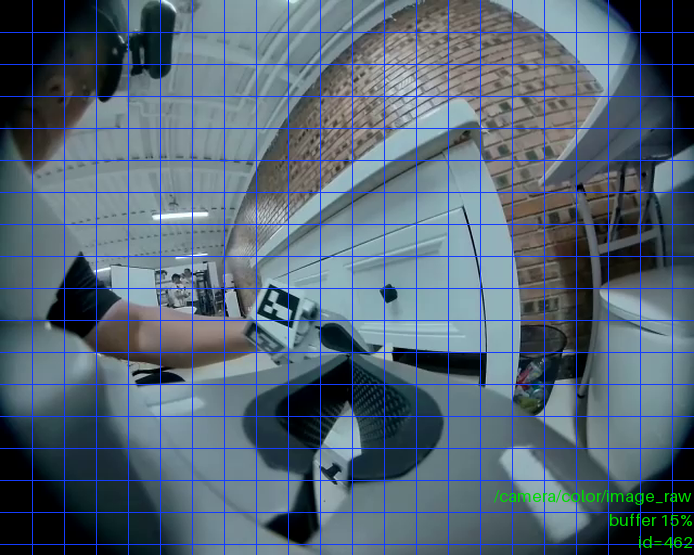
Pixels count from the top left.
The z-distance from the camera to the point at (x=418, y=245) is 0.26 m.
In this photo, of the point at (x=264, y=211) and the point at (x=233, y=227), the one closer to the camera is the point at (x=264, y=211).
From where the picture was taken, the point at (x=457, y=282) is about 0.22 m away.
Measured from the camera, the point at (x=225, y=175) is 2.26 m away.
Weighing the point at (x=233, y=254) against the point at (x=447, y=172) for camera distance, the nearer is the point at (x=447, y=172).
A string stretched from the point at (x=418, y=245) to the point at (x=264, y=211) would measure 2.18 m.
